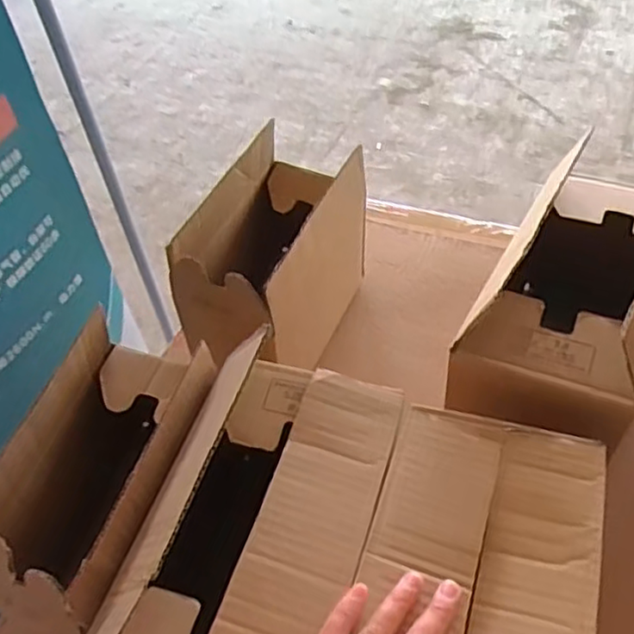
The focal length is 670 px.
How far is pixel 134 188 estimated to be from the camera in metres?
2.168

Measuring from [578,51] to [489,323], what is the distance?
2483mm

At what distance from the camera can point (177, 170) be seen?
218.7cm

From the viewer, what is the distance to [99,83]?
2485 millimetres

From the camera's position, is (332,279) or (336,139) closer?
(332,279)

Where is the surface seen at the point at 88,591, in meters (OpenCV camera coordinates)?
(-0.127, 0.153, 0.370)

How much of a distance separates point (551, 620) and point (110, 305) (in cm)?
79.9

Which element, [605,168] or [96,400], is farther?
[605,168]

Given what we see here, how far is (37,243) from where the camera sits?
2.724 feet

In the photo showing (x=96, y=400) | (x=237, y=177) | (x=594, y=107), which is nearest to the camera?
(x=96, y=400)

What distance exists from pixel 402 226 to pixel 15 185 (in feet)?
1.493

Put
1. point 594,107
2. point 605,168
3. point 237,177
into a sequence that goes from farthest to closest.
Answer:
1. point 594,107
2. point 605,168
3. point 237,177

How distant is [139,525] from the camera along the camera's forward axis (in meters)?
0.411

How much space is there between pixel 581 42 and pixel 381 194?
121.1cm

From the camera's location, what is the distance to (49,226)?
84.1 cm

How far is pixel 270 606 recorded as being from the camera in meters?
0.375

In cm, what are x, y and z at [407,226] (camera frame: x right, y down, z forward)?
(10.9, -10.9, 80.1)

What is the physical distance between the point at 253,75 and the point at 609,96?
1.333 m

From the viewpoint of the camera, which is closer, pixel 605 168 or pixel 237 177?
pixel 237 177

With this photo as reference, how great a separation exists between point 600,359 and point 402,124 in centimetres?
194.7

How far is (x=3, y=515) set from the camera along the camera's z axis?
0.436 metres

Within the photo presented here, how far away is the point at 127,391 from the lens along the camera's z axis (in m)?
0.513

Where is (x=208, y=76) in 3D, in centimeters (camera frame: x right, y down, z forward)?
(-41.4, -92.1, 254.6)
